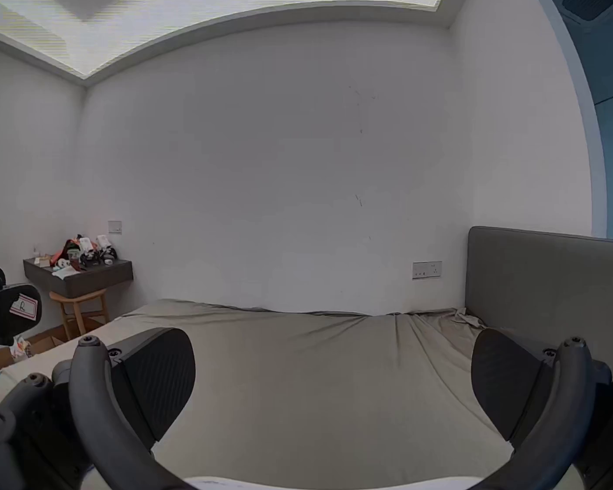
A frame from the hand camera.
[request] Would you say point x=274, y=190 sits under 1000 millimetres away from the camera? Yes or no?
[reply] yes
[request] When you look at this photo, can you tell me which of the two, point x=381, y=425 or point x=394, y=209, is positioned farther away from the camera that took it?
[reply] point x=394, y=209
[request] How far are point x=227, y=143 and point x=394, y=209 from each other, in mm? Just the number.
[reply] 484
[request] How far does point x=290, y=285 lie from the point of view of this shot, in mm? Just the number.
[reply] 669
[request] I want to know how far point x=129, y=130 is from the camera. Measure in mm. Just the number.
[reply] 661
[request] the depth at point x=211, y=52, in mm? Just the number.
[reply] 580
